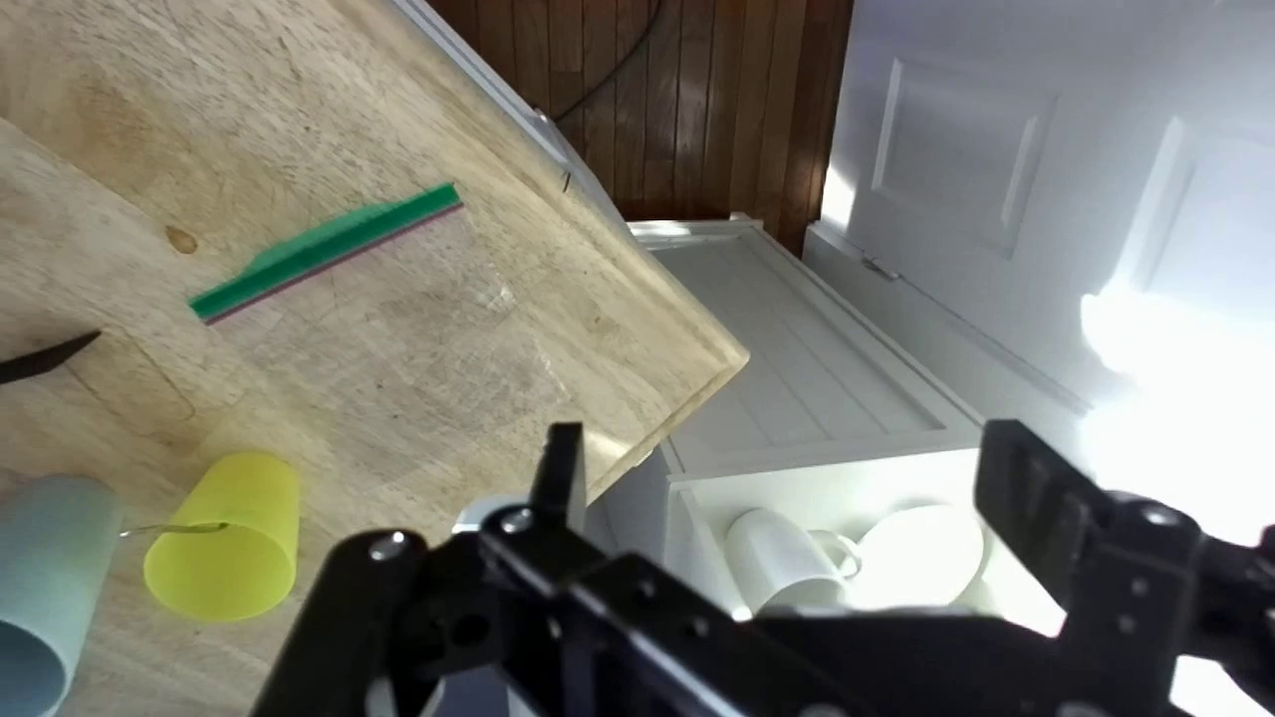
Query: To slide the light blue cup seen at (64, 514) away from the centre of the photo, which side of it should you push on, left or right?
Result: Right.
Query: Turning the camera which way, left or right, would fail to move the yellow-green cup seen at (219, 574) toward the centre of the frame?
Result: Right.
